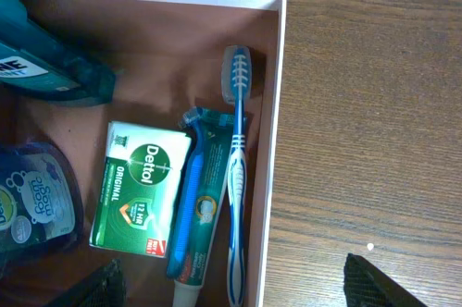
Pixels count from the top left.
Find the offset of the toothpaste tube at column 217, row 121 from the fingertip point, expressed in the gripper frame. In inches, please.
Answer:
It needs 0.2 inches to the left, 0.5 inches up and 5.1 inches forward.
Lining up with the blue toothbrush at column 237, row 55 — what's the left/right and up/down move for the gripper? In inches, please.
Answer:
The offset is 0.3 inches to the right and 2.2 inches up.
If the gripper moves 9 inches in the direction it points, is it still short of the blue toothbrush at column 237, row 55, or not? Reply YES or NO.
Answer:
NO
